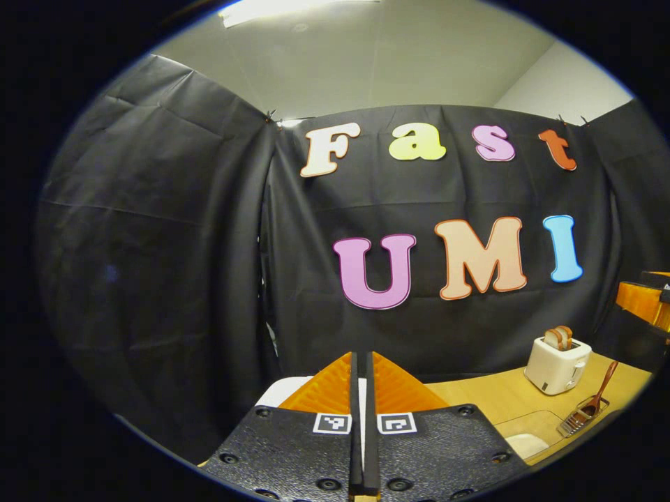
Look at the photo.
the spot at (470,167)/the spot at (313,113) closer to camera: The spot at (470,167).
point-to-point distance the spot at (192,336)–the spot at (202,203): 45cm.
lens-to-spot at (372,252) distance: 77cm.
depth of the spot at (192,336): 52cm.
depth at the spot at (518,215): 58cm.
